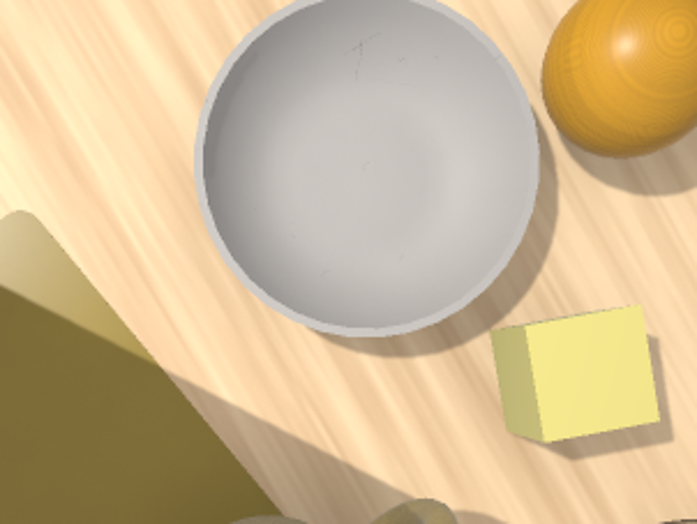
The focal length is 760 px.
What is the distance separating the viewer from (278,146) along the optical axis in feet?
0.923

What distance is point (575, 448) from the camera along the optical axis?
0.932ft

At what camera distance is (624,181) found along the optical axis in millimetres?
299

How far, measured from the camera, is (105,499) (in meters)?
0.261

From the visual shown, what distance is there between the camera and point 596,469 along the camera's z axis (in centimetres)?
28.4

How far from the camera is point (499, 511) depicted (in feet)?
0.911

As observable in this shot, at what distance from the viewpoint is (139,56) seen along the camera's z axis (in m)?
0.285
